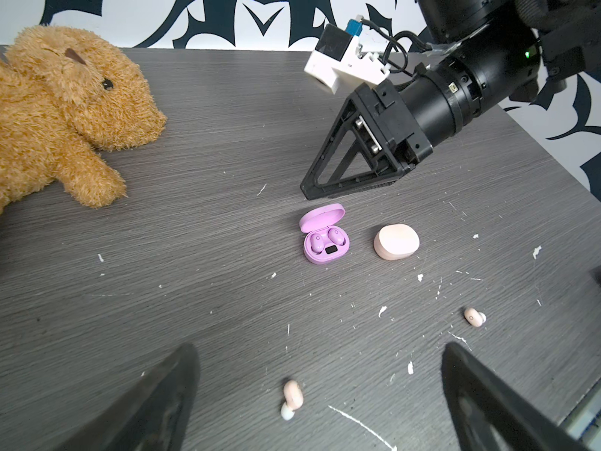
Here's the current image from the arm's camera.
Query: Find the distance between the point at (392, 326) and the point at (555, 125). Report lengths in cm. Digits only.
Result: 69.9
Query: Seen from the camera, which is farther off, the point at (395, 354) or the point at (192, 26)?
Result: point at (192, 26)
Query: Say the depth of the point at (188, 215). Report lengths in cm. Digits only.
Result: 31.9
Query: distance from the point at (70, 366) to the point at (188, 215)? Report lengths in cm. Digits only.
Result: 16.1
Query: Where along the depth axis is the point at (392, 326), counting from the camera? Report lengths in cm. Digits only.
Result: 29.4
